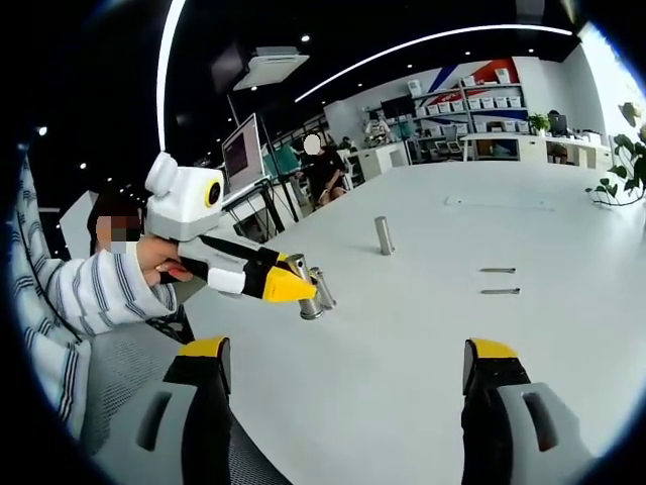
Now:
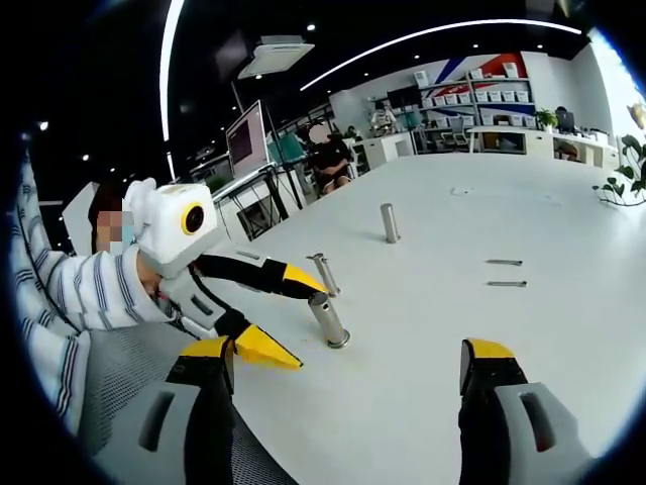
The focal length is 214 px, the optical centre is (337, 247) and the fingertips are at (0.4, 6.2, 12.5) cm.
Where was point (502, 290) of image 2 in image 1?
[496, 298]
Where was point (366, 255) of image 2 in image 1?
[361, 267]
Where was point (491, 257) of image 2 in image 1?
[484, 265]
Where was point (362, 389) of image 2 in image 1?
[359, 393]
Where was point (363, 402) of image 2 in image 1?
[361, 405]
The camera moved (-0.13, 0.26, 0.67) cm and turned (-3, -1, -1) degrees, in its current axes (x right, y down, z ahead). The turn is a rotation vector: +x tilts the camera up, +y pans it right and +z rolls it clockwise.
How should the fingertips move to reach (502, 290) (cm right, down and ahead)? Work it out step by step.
Match in image 1: (496, 298)
Lens distortion: too large to triangulate
Depth ≈ 18.8 cm
Right of the camera ≈ 18.9 cm
Down from the camera ≈ 5.0 cm
Offset = (right, down, depth) − fingertips = (18.9, 5.0, 18.8) − (0.4, 6.2, 12.5) = (18.5, -1.2, 6.3) cm
Between the fingers? no
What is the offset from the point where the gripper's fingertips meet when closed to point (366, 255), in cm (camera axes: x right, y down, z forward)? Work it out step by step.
Match in image 1: (361, 267)
Lens distortion: small
Corrected for the turn = (361, 267) rotated by (3, 1, 1) degrees = (364, 256)
Disparity in x = 364 − 366 = -2 px, too small to triangulate
Depth ≈ 34.4 cm
Right of the camera = (x − centre x) × depth / focal length = (366 − 337) × 34.4 / 214 = 4.7 cm
Down from the camera = (y − centre y) × depth / focal length = (255 − 247) × 34.4 / 214 = 1.3 cm
Offset = (right, down, depth) − fingertips = (4.7, 1.3, 34.4) − (0.4, 6.2, 12.5) = (4.3, -4.9, 21.9) cm
Between the fingers? no
